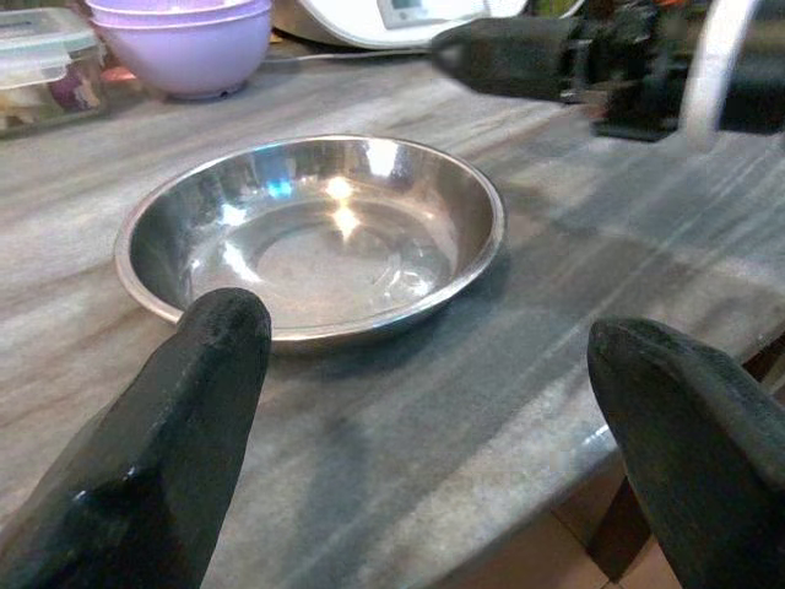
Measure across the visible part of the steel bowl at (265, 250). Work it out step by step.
Real span ≈ 14.3 cm
Endpoints: (120, 278), (502, 205)
Span in pixels = √((502 − 120)² + (278 − 205)²) = 389 px
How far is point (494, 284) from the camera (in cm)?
20.8
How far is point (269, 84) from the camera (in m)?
0.425
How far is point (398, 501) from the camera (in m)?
0.137
